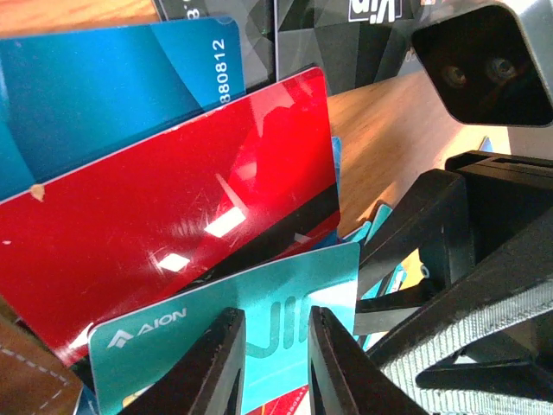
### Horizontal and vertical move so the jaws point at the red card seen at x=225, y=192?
1.2 centimetres to the left, 3.9 centimetres up

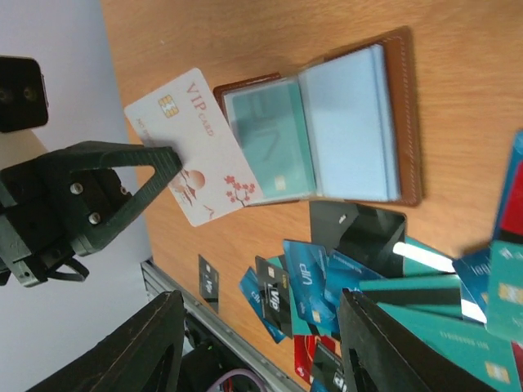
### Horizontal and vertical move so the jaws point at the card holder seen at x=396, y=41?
7.8 centimetres to the right, 7.1 centimetres up

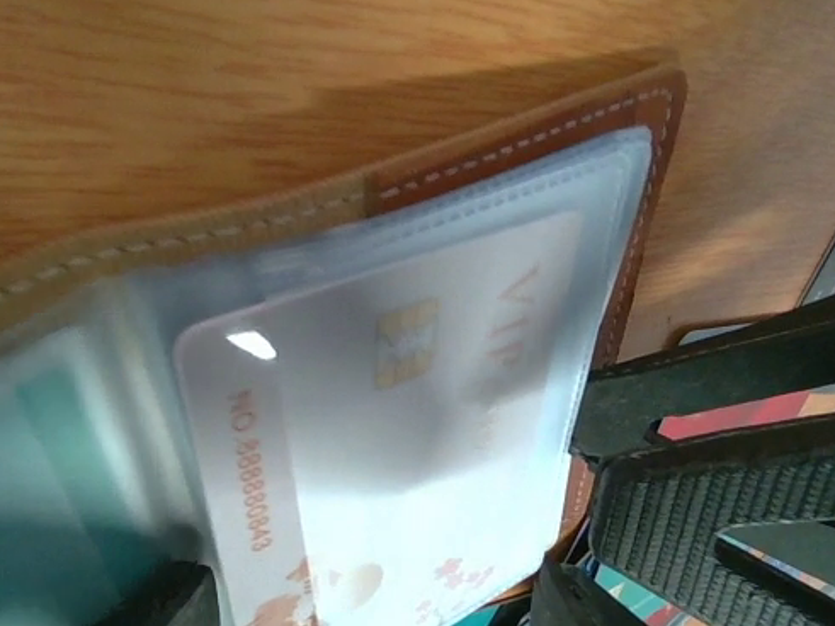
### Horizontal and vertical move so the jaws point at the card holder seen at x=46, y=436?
3.5 centimetres to the left, 3.4 centimetres up

